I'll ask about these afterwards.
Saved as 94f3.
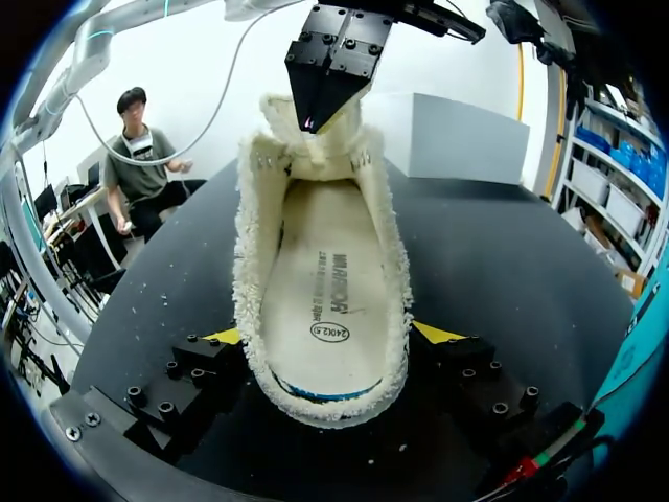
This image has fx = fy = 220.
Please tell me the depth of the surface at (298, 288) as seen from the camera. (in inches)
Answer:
4.6 inches
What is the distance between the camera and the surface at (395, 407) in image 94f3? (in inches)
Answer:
3.4 inches
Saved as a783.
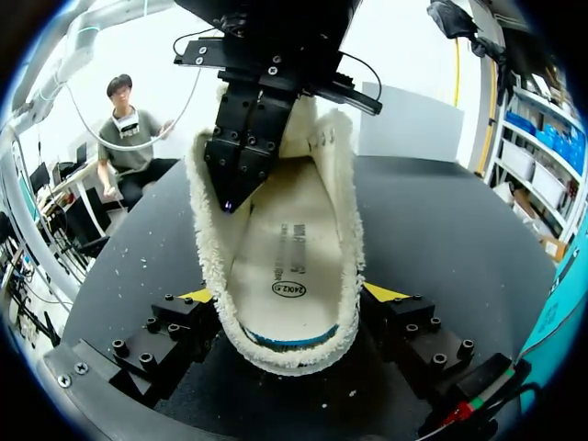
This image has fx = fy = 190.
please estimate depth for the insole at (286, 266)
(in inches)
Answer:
4.3 inches
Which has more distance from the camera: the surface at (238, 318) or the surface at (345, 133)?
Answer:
The surface at (345, 133)
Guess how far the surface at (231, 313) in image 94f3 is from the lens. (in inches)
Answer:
5.4 inches
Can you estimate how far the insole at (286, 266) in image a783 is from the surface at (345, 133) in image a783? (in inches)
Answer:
3.3 inches
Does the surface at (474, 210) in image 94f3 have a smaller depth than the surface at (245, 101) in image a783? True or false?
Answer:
False
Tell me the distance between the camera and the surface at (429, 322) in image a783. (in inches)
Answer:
2.2 inches
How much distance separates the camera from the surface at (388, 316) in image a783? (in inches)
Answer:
2.6 inches
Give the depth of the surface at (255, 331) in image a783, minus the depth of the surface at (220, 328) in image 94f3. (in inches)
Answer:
-2.2 inches
